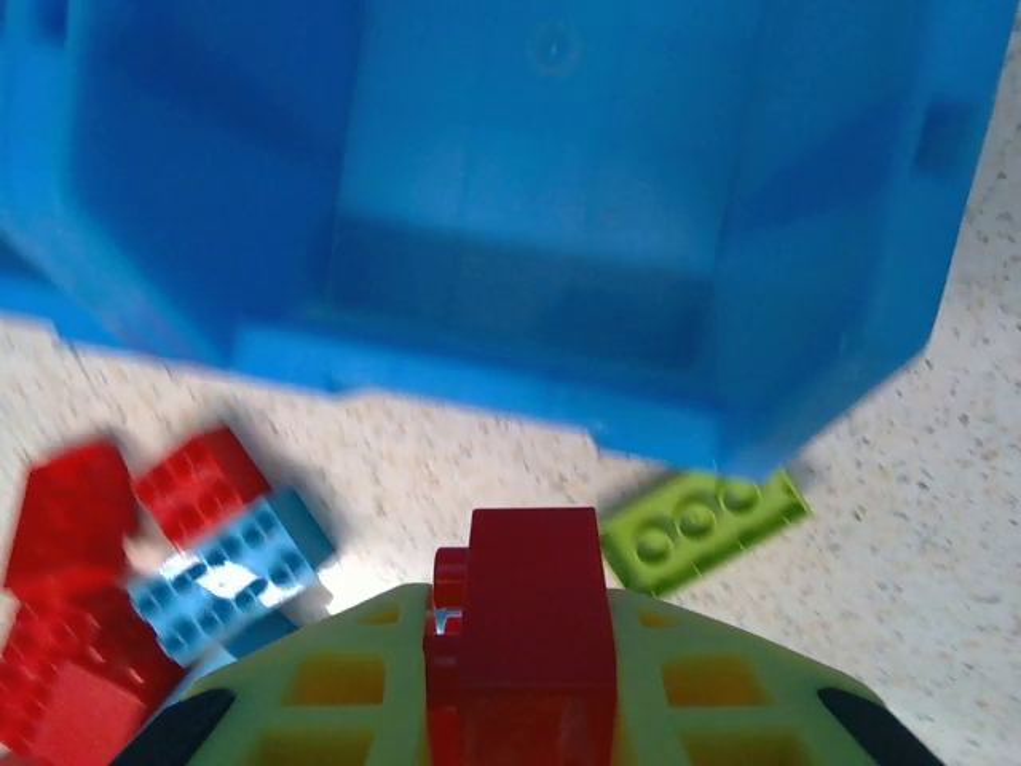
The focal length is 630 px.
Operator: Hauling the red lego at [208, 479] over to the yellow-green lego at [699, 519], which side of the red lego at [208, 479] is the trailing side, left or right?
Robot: Left.
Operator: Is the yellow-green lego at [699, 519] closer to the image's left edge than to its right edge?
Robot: No.
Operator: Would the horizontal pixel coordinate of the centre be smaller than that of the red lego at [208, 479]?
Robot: No.
